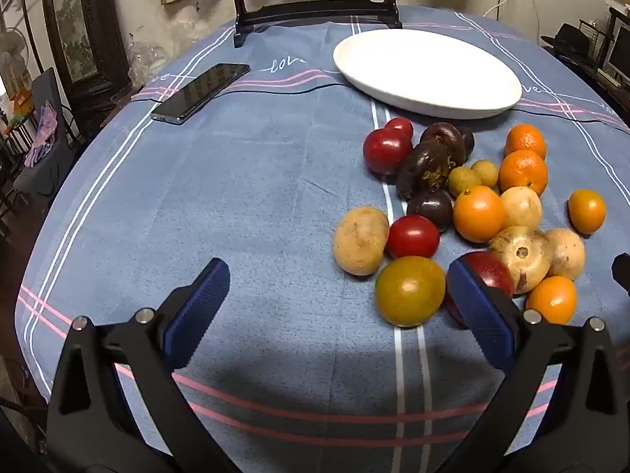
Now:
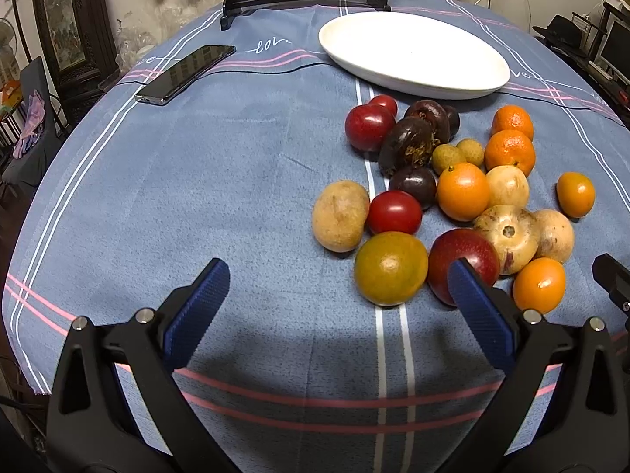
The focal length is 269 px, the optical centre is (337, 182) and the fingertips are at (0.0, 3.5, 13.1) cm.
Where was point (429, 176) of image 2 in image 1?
[445, 199]
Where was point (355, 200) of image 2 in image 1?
[376, 227]
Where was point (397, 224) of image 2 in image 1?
[416, 248]
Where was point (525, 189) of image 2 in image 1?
[538, 210]
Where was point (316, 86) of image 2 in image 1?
[332, 107]
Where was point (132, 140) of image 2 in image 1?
[149, 158]
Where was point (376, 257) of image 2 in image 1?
[396, 281]
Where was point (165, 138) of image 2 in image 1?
[182, 158]
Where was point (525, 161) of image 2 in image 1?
[538, 181]
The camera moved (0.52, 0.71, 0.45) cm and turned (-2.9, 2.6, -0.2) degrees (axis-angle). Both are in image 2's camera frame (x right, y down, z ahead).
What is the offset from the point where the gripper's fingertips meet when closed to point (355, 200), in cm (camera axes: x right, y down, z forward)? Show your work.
Match in image 1: (376, 227)
Lens distortion: small
Without the rotation = (376, 227) rotated by (2.9, -2.6, 0.2) degrees = (363, 213)
Parallax in y = 213 - 200 = 13 px
Pixels from centre = 213 - 182 = 31 px
Depth = (focal length * move down - pixels from centre * move ahead) / parallax = (269 * 0.71 - 31 * 0.45) / 13 = (190.99 - 13.95) / 13 = 177.04 / 13 = 13.6 cm
Right of the camera = (x - centre x) * depth / focal length = (355 - 337) * 13.6 / 269 = 0.9 cm
Down from the camera = (y - centre y) * depth / focal length = (200 - 182) * 13.6 / 269 = 0.9 cm
Offset = (right, down, depth) - fingertips = (0.9, 0.9, 13.6) - (0.0, 3.5, 13.1) = (0.9, -2.6, 0.5) cm
Would the fingertips close on that exact spot? no
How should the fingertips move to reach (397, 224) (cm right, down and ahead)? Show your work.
Match in image 1: (416, 248)
Lens distortion: small
Without the rotation = (416, 248) rotated by (2.9, -2.6, 0.2) degrees = (402, 233)
Parallax in y = 233 - 224 = 9 px, too small to triangulate
Depth by eye ~ 14.8 cm
Right of the camera = (x - centre x) * depth / focal length = (397 - 337) * 14.8 / 269 = 3.3 cm
Down from the camera = (y - centre y) * depth / focal length = (224 - 182) * 14.8 / 269 = 2.3 cm
Offset = (right, down, depth) - fingertips = (3.3, 2.3, 14.8) - (0.0, 3.5, 13.1) = (3.3, -1.2, 1.7) cm
Would the fingertips close on that exact spot? no
